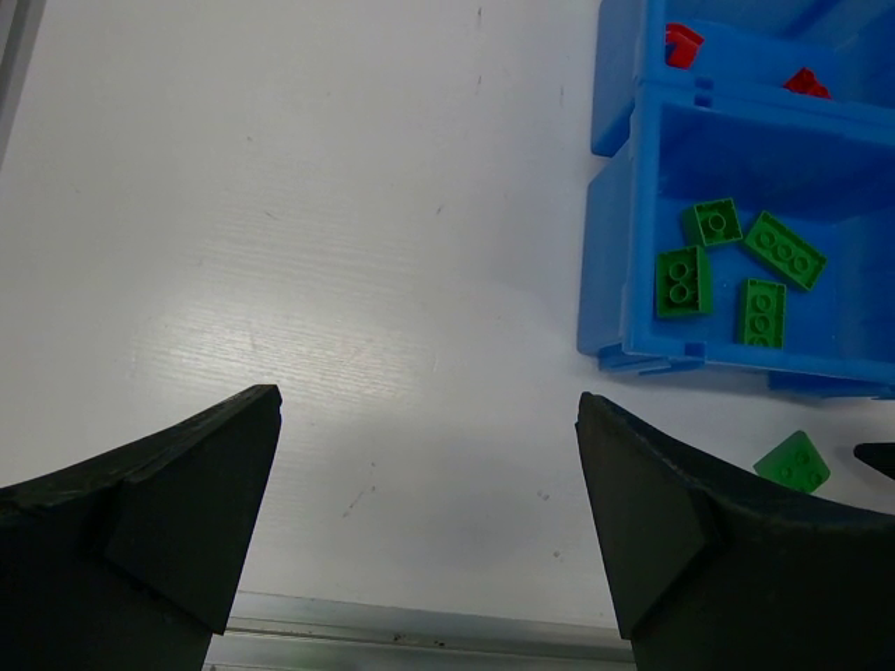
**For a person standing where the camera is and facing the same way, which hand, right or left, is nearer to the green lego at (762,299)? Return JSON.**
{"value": "right"}

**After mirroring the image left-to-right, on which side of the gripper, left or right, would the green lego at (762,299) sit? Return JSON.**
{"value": "left"}

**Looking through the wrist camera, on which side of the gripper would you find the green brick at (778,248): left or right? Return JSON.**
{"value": "right"}

